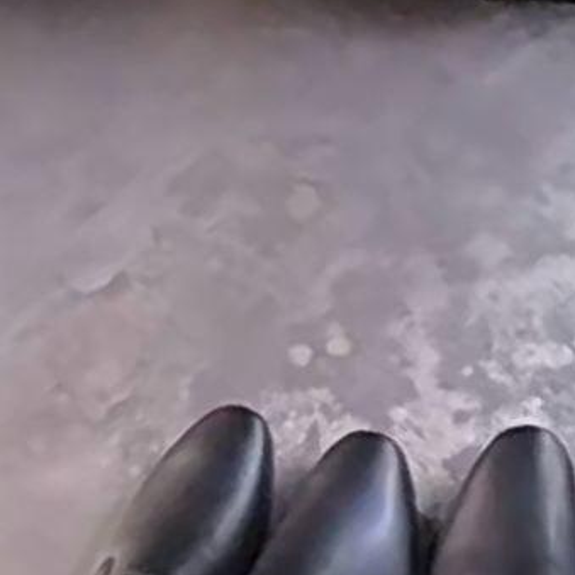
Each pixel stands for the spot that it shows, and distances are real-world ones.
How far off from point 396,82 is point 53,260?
37.3 cm

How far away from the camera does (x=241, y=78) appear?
1.203 metres

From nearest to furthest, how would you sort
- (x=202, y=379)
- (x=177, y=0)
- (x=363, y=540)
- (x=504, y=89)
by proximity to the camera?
(x=363, y=540) < (x=202, y=379) < (x=504, y=89) < (x=177, y=0)

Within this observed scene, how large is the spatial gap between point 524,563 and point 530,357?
211 millimetres

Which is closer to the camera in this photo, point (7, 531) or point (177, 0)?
point (7, 531)

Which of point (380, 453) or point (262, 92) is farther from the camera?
point (262, 92)

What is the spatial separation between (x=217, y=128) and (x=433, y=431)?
1.315 ft

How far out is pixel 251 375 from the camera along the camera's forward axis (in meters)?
0.941

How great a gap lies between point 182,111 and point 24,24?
0.233 m

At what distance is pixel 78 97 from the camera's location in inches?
47.48

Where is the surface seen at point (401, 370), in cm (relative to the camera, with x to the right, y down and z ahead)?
(8.8, 6.4, 94.0)

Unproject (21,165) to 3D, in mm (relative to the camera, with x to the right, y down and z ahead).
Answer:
(-244, -113, 1141)

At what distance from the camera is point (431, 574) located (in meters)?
0.777

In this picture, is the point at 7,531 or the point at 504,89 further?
the point at 504,89

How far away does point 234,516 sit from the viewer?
0.802m

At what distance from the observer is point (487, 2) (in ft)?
4.227

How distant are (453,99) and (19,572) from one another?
58.9cm

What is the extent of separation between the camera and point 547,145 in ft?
3.601

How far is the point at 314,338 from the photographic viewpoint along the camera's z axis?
964mm

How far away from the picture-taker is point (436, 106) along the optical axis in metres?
1.142

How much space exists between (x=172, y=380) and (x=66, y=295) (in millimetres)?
139

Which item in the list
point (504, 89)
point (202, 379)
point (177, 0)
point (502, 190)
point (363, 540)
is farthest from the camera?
point (177, 0)

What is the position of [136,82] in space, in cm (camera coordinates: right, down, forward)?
(-14.8, -20.3, 121.5)
